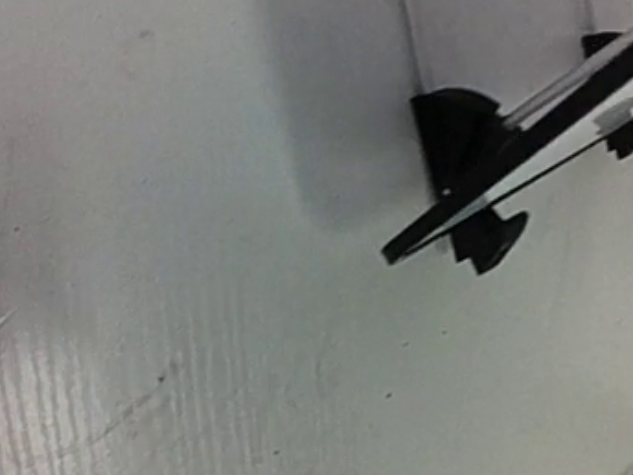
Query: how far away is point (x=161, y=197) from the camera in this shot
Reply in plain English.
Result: The camera sees point (x=161, y=197) at a depth of 18.0cm.
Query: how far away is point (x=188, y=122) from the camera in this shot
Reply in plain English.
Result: The camera sees point (x=188, y=122) at a depth of 18.3cm.
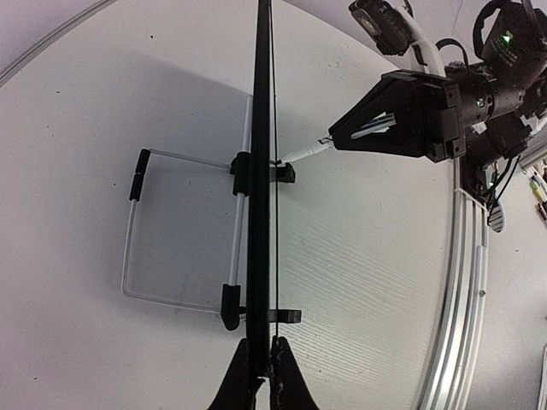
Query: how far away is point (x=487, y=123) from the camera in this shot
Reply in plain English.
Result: The camera sees point (x=487, y=123) at a depth of 41.7cm.
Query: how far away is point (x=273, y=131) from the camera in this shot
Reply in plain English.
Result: The camera sees point (x=273, y=131) at a depth of 36.8cm.
